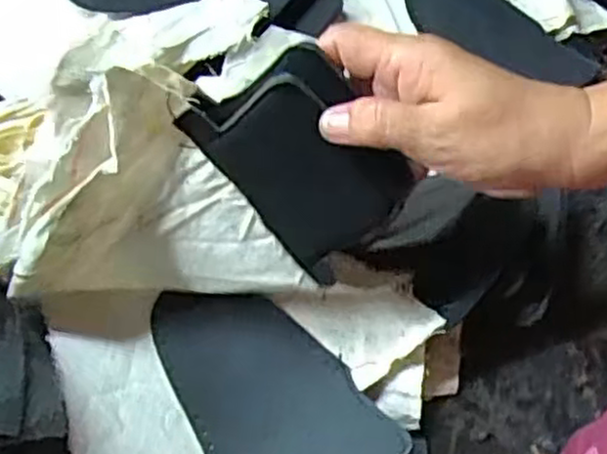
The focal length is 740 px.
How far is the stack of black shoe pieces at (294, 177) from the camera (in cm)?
33.9
